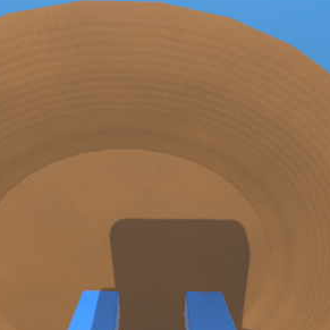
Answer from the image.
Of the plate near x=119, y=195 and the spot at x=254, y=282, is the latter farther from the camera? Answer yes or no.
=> Yes.
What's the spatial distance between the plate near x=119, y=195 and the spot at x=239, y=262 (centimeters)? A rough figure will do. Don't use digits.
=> Five centimetres.
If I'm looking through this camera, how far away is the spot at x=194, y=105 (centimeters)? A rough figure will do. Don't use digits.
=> Nine centimetres.
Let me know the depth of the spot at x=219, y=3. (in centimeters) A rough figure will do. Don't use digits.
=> Nine centimetres.
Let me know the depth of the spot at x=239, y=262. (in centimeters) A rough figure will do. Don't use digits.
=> Twelve centimetres.
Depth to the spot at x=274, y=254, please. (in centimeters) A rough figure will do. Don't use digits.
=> Twelve centimetres.
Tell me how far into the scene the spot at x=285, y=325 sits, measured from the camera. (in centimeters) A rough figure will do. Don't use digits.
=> Thirteen centimetres.
